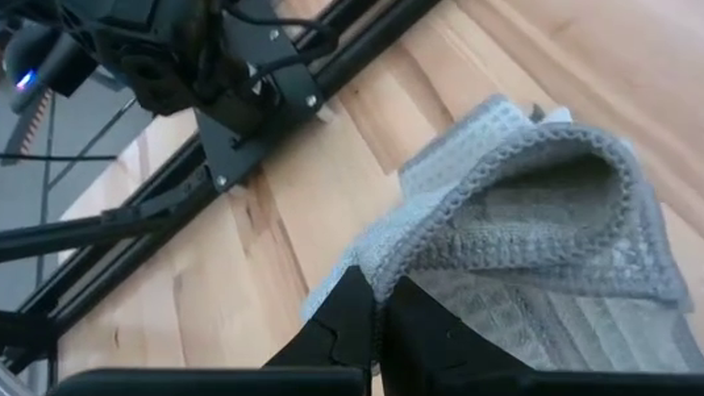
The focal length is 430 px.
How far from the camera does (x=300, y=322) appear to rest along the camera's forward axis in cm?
30.6

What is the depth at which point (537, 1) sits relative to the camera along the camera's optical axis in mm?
298

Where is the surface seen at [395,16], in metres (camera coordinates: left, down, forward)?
(-0.034, -0.143, 0.344)

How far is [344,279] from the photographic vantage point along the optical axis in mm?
96

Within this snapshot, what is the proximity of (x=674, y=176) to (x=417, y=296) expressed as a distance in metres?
0.201

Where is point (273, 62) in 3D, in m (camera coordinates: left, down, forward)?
(0.066, -0.113, 0.359)

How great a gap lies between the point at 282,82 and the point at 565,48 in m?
0.218

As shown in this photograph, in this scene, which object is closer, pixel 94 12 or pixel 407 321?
pixel 407 321

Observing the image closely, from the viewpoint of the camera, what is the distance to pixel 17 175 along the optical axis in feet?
9.366

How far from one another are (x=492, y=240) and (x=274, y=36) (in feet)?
1.126

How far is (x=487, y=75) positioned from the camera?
0.298m

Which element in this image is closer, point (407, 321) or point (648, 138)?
point (407, 321)

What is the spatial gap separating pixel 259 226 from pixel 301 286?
7.4cm

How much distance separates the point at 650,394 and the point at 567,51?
28.2cm

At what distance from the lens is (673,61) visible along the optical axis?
240 mm

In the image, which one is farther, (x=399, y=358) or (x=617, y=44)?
(x=617, y=44)

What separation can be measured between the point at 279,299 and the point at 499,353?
27.6 cm

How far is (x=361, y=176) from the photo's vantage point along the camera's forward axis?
32.4 cm

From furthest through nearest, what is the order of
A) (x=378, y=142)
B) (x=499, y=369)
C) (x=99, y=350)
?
(x=99, y=350), (x=378, y=142), (x=499, y=369)

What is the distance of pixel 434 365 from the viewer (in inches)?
2.44

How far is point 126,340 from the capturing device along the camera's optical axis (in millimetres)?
407

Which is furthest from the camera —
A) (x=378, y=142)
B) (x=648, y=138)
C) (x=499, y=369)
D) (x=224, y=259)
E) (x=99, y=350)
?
(x=99, y=350)

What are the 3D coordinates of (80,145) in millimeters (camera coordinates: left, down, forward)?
(1633, -317, 2522)
